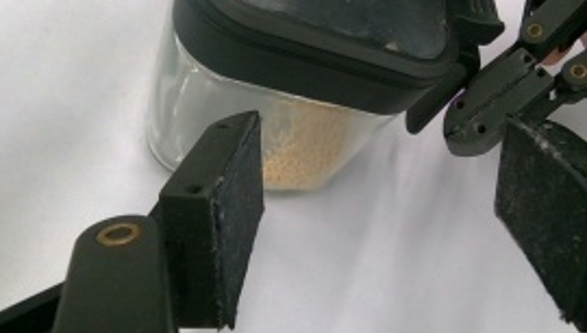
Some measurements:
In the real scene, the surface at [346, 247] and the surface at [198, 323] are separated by 0.115 m, point to point.
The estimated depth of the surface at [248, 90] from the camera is 0.126 m.
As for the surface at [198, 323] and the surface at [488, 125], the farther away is the surface at [488, 125].
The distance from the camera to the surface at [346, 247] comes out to 0.189 m.
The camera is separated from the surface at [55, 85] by 0.174 m.
